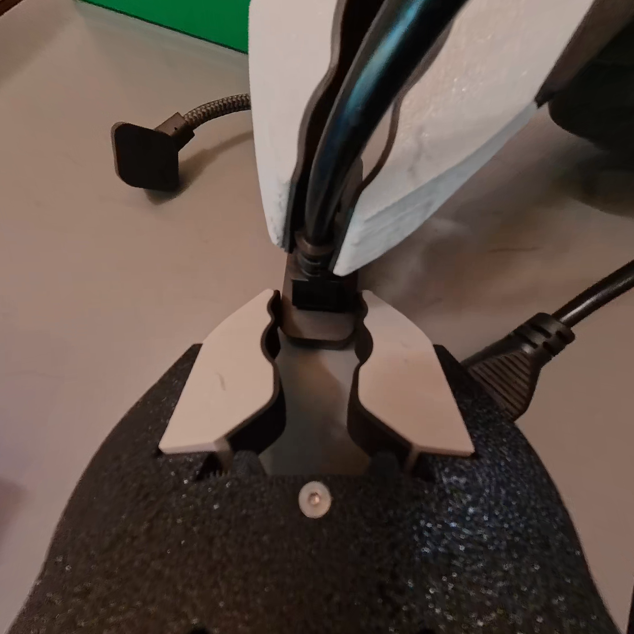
Can you tell how far point (484,189) is from the camera? A rough figure will do.
=> Estimated at 181 mm.
How far is the slim grey power strip seen at (315,329) from where the picture was taken? A rough figure will do.
=> Approximately 130 mm.
Please give distance of the slim grey power strip seen at (315,329) from the black plug seen at (317,291). A rough figure will do.
=> The distance is about 23 mm.
How far is the black plug seen at (317,291) from me, looking through this camera? A rough figure will do.
=> Approximately 115 mm.
From where this photo was taken, how far away is the table seen at (103,274)? A rough figure will do.
=> 168 mm or so.
distance camera point (367,12)
A rough figure will do.
=> I'd estimate 64 mm.
